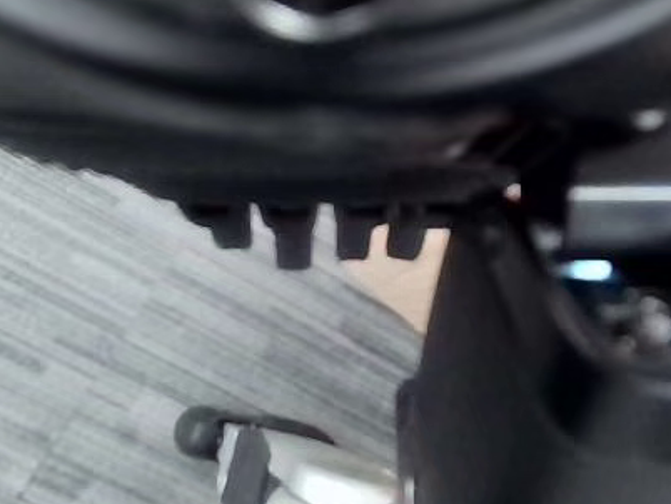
> Now find how far pixel column 610, row 29 is from pixel column 398, row 281. Answer in mm. Number only.
525
> What's the camera depth reading for pixel column 269, row 464 (mm)? Number only.
290
> Give me the depth of pixel column 610, row 29. Answer in mm. Number only.
50
